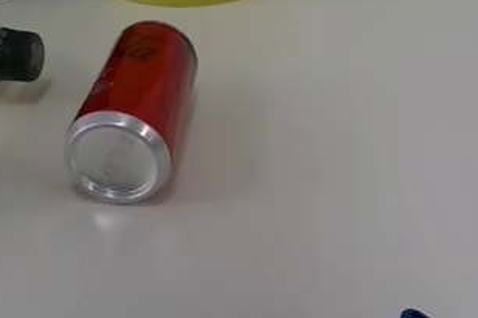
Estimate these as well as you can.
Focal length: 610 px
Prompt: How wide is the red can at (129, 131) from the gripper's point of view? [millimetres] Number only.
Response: 49

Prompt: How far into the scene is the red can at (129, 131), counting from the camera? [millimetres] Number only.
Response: 272

